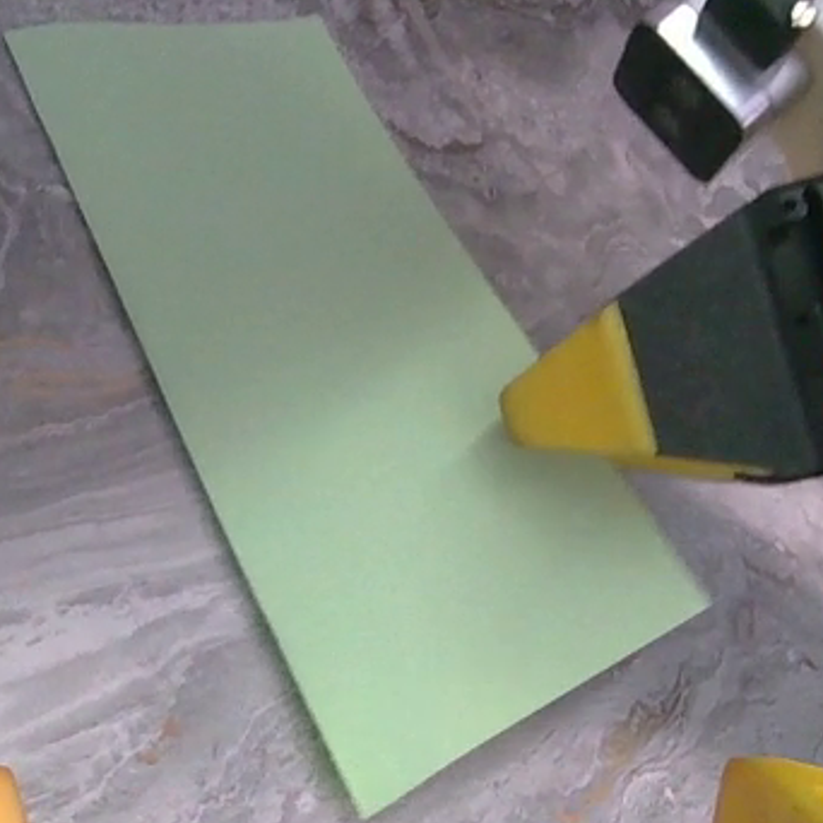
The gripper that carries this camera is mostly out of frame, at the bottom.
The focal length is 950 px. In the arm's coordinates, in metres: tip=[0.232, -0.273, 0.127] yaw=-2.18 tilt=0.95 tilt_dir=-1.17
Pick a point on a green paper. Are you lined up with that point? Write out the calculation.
Green paper: pixel (443, 573)
Spot straight below the gripper: (11, 793)
Gap right in the image ≈ 0.110 m
Gap up in the image ≈ 0.056 m
Image right, in the arm's axes = (cos(yaw), sin(yaw)) = (cos(-2.18), sin(-2.18)) = (-0.572, -0.820)
Image up, in the arm's axes = (-sin(yaw), cos(yaw)) = (0.820, -0.572)
Move = gap right × image right + gap up × image up = 0.110 × (-0.572, -0.820) + 0.056 × (0.820, -0.572) = (-0.017, -0.122) m
New position = tip + move = (0.232, -0.273) + (-0.017, -0.122) = (0.215, -0.395) m
Length of the move = √((-0.017)² + (-0.122)²) = 0.123 m
Lined up (within 0.02 m)? 0.123 ≥ 0.02, so no
